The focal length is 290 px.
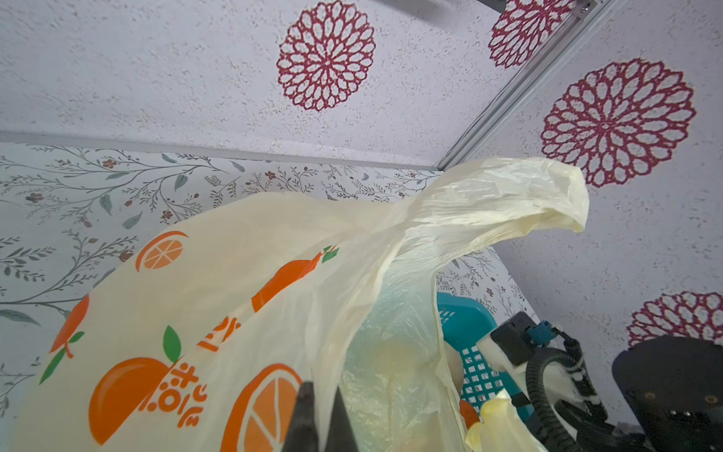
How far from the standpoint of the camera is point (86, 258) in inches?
11.44

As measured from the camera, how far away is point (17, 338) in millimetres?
228

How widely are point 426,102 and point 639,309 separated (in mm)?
530

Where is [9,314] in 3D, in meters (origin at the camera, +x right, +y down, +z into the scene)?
(-0.338, 0.080, 0.233)

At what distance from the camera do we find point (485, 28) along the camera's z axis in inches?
22.42

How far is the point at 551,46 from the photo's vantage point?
0.66m

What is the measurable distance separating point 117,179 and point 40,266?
13.7cm

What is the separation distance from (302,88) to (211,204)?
0.24m

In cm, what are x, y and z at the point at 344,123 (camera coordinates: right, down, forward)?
(-4.0, -19.5, 59.7)

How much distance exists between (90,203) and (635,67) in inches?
34.79

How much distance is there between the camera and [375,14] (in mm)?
457

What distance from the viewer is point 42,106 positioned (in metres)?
0.33

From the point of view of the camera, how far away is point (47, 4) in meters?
0.27

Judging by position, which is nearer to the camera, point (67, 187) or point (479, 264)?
point (67, 187)

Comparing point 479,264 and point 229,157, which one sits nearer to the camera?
point 229,157

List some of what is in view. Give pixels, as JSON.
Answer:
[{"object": "cream plastic bag", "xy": [245, 310]}]

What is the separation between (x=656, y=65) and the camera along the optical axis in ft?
1.85

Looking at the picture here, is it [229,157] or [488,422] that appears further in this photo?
[229,157]
